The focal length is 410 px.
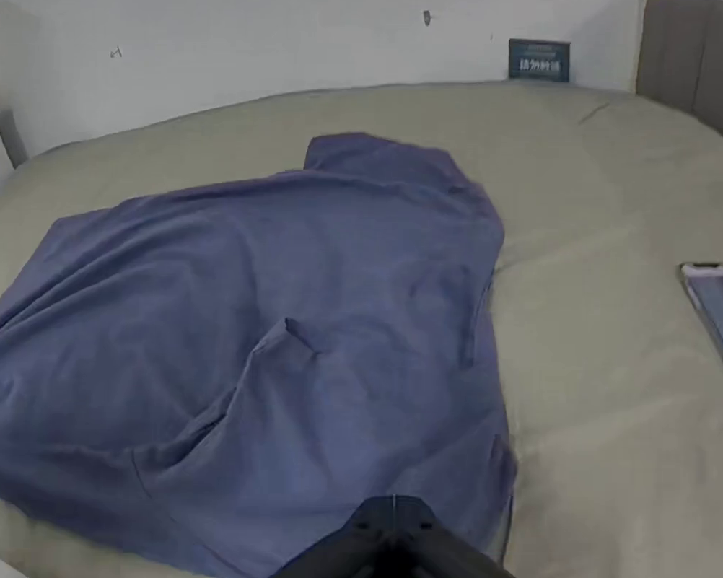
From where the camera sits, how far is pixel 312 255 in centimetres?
37.0

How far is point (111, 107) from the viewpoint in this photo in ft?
3.79

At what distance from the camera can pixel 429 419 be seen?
22.3cm

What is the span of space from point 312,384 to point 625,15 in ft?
4.02

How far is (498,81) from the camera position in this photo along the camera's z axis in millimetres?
971

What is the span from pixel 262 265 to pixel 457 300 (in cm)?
17.7

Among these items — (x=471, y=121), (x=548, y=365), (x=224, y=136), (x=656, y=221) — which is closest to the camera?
(x=548, y=365)

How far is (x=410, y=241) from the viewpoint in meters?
0.37

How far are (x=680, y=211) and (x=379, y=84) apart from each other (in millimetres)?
889

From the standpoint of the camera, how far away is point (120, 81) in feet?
3.61

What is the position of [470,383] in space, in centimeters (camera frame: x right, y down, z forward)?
(6.9, 6.0, 24.9)

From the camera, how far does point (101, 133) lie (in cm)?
121.6

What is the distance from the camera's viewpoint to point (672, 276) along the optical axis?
11.80 inches

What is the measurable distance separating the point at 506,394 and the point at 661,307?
0.16 metres

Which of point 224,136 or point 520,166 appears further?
point 224,136

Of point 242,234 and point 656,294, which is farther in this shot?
point 242,234

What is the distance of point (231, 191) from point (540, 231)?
350 millimetres

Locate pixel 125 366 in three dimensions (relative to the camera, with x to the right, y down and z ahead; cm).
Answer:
(-18.5, 5.6, 28.4)

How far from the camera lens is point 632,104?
0.70m

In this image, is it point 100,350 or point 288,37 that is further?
point 288,37

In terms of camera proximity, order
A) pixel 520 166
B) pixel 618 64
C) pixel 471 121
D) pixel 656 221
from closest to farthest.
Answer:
1. pixel 656 221
2. pixel 520 166
3. pixel 471 121
4. pixel 618 64

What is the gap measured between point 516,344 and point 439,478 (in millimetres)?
123

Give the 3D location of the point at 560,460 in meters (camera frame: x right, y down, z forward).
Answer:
(0.115, 0.099, 0.205)
